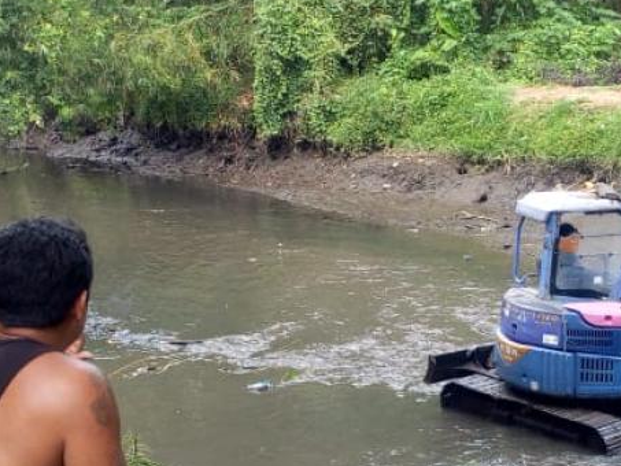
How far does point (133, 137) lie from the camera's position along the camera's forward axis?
96.4 ft

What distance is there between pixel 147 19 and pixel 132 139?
5134 mm

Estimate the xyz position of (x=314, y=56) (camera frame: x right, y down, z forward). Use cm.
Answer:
(10, -328, 2388)

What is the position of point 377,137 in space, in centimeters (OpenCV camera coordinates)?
(125, -175, 2341)

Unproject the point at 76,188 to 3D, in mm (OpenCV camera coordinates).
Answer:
(-4572, -858, 25205)

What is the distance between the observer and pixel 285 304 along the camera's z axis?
14792mm

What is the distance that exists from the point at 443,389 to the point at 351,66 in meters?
15.0

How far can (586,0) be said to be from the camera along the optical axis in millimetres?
26111

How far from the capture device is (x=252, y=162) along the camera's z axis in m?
25.5

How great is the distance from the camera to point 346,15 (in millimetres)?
24306

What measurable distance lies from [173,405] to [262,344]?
84.1 inches

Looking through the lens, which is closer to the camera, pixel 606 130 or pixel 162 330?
pixel 162 330

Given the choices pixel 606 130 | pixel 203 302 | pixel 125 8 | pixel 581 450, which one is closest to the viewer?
pixel 581 450

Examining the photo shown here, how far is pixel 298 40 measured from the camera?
78.2 feet

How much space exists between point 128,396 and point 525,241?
25.8ft

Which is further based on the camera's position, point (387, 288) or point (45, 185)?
point (45, 185)

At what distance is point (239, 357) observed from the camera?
493 inches

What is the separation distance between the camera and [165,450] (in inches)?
382

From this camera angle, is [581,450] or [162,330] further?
[162,330]

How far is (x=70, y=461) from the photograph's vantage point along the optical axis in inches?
116

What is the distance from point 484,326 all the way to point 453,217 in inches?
263

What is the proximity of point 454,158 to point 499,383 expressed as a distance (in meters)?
12.0

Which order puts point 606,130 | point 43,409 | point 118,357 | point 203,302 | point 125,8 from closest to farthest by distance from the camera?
point 43,409
point 118,357
point 203,302
point 606,130
point 125,8
